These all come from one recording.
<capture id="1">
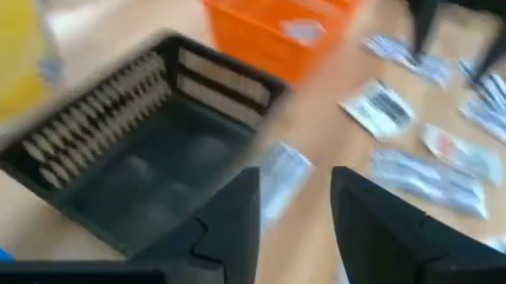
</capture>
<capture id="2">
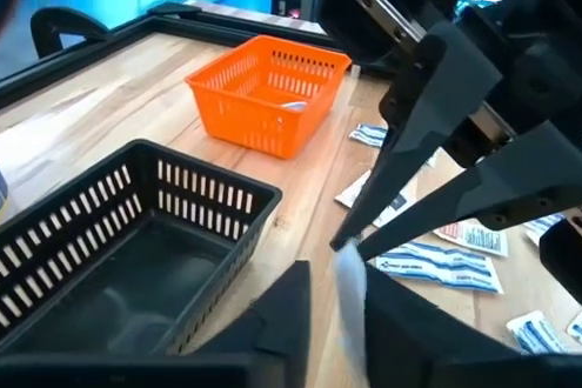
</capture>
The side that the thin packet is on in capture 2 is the right.
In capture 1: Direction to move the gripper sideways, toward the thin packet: right.
